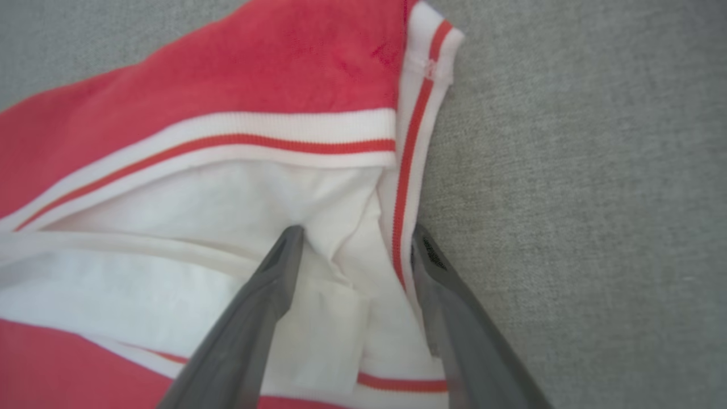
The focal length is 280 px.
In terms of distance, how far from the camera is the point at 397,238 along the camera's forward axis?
0.312 ft

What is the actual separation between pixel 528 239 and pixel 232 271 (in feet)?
0.335

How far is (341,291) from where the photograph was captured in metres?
0.096

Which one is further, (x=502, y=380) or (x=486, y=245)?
(x=486, y=245)

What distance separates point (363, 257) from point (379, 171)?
0.095 feet

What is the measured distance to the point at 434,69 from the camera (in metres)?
0.088

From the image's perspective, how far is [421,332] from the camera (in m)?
0.092

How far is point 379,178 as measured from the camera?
0.308 feet

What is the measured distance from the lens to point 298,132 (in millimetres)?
92

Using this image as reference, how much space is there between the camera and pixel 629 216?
8.0 cm

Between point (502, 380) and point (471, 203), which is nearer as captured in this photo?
point (502, 380)

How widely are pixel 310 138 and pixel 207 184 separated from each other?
0.040m

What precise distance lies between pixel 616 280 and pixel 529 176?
0.133 ft

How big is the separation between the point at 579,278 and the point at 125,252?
0.163m

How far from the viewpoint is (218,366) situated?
59 mm

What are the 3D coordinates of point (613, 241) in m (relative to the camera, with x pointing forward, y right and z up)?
(0.081, 0.075, -0.005)

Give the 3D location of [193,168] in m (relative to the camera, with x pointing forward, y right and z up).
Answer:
(0.096, -0.059, 0.020)

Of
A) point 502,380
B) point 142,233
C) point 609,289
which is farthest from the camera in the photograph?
point 142,233

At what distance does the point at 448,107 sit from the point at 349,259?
61 mm

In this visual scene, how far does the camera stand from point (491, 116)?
0.292 feet

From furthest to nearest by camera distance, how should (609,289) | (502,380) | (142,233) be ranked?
(142,233)
(609,289)
(502,380)

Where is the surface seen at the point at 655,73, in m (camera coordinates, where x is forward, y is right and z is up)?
(0.078, 0.087, 0.046)
